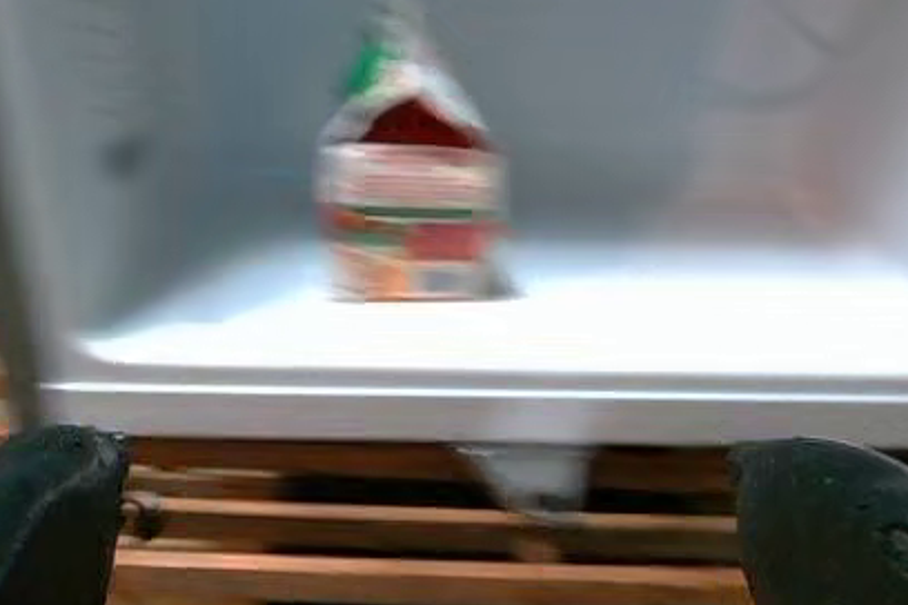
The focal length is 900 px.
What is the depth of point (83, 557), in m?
0.084
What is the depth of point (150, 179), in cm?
39.8
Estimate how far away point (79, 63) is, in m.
0.323
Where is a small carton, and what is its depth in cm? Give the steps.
Location: (406, 167)
Endpoints: (319, 147), (490, 147)
Apparent size = 490 − 319 = 171 px
True size ≈ 6.4 cm
Depth = focal length × true size / apparent size = 900 × 6.4 / 171 = 33.7 cm
